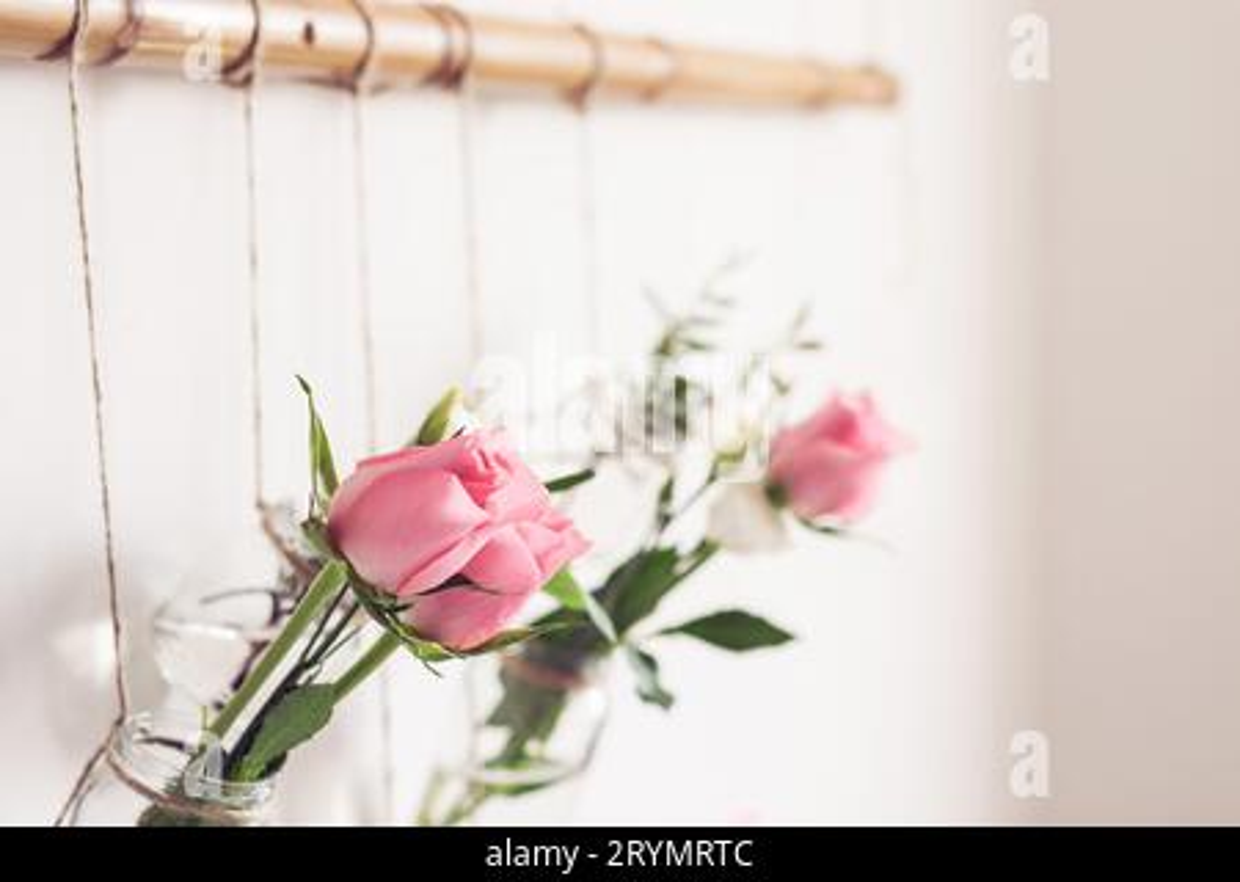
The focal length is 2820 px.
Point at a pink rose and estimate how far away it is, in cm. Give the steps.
Pixel: (453, 533)
Edge pixels: (334, 500), (566, 563)
Span in the image = sqrt((566 - 334)^2 + (563 - 500)^2) = 240 px
Actual span ≈ 6.1 cm
Distance = focal length * actual span / span in the image = 2820 * 6.1 / 240 = 71.7 cm
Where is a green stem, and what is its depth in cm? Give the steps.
Pixel: (282, 643)
Edge pixels: (213, 734), (343, 563)
Span in the image = sqrt((343 - 213)^2 + (734 - 563)^2) = 215 px
Actual span ≈ 5.6 cm
Distance = focal length * actual span / span in the image = 2820 * 5.6 / 215 = 73.5 cm
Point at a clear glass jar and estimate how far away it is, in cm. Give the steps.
Pixel: (166, 781)
Edge pixels: (92, 775), (271, 789)
Span in the image = sqrt((271 - 92)^2 + (789 - 775)^2) = 180 px
Actual span ≈ 4.8 cm
Distance = focal length * actual span / span in the image = 2820 * 4.8 / 180 = 75.2 cm
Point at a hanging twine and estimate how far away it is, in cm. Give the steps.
Pixel: (588, 183)
Edge pixels: (585, 26), (591, 351)
Span in the image = sqrt((591 - 585)^2 + (351 - 26)^2) = 325 px
Actual span ≈ 10.9 cm
Distance = focal length * actual span / span in the image = 2820 * 10.9 / 325 = 94.6 cm
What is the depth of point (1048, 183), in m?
1.172
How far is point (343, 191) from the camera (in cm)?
85.4
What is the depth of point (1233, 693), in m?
1.130
